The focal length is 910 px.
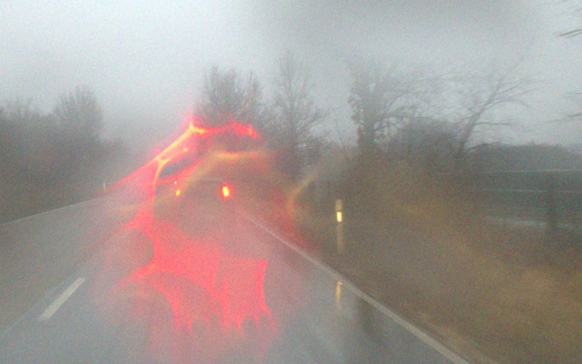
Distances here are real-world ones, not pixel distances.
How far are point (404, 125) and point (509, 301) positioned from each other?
1768 centimetres

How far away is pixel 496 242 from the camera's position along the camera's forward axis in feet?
66.2

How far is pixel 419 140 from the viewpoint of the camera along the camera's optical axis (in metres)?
27.7

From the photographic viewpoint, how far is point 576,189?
1710cm

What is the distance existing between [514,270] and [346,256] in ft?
10.5

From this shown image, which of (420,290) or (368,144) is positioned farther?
(368,144)

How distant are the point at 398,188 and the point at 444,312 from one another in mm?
17025

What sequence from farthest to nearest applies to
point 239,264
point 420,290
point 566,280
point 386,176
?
point 386,176 → point 239,264 → point 566,280 → point 420,290

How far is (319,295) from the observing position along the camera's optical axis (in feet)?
61.1

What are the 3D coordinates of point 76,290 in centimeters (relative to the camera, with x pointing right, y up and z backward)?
(-283, -136, -1190)

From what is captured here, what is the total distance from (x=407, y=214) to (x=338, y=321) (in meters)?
9.29

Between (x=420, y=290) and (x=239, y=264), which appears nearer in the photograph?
(x=420, y=290)

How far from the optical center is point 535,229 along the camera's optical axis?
18.1 metres

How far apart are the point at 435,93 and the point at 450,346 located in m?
21.0

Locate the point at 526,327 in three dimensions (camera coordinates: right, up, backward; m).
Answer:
(2.35, -1.39, -9.45)

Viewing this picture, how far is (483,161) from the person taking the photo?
75.6ft

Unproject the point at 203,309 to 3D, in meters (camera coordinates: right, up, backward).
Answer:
(-2.02, -2.79, -20.97)

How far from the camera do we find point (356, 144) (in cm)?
2898

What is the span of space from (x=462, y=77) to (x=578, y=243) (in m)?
13.1

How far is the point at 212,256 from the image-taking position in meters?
21.1

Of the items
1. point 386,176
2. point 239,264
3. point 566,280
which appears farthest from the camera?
point 386,176

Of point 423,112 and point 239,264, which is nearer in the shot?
point 239,264

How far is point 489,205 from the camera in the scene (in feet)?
80.8
